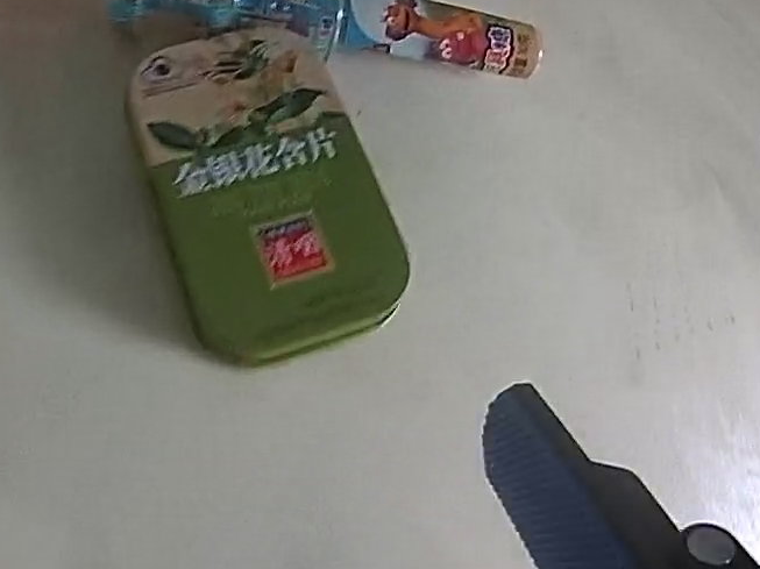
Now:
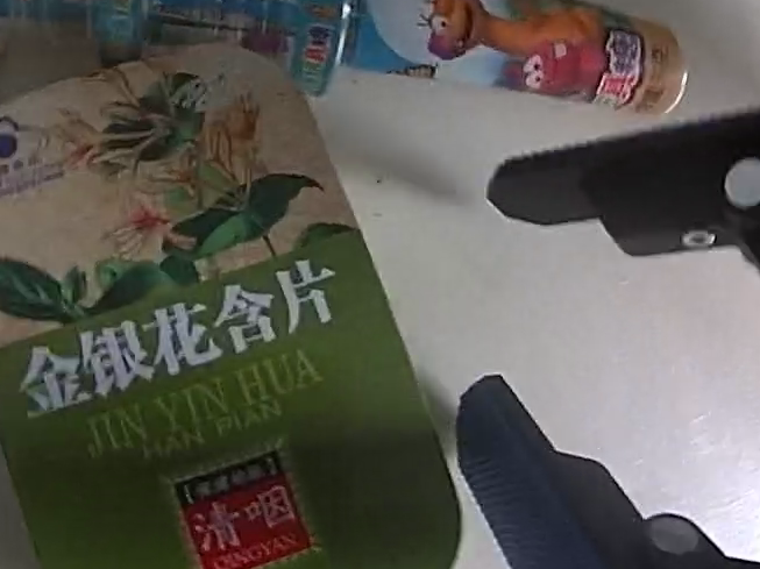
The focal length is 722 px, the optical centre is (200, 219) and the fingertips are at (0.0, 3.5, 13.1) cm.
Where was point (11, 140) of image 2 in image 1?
[166, 67]
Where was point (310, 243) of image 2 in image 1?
[323, 121]
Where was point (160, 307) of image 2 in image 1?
[248, 146]
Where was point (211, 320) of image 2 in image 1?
[274, 153]
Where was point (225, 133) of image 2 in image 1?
[278, 68]
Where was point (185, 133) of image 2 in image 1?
[258, 67]
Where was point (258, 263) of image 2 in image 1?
[297, 128]
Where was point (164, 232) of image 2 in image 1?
[249, 112]
